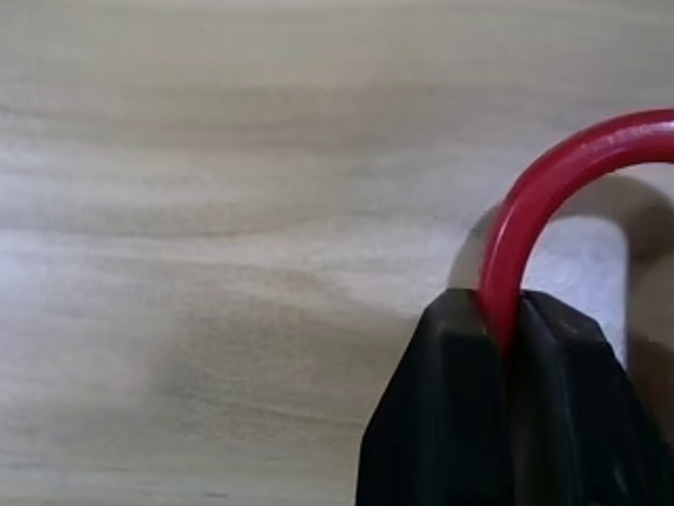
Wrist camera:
How far does the camera sit from the surface at <451, 30>, in cm?
14.2 cm.

What depth would a depth sensor at the camera report for the surface at <392, 494>, in cm?
7.8 cm.

Estimate how far the surface at <418, 169> lies from the surface at <392, 494> in the physical scene. Use cm.
7.2 cm.

Measure the straight-line distance from the surface at <481, 494> to the surface at <569, 81>. Use cm.
8.5 cm.

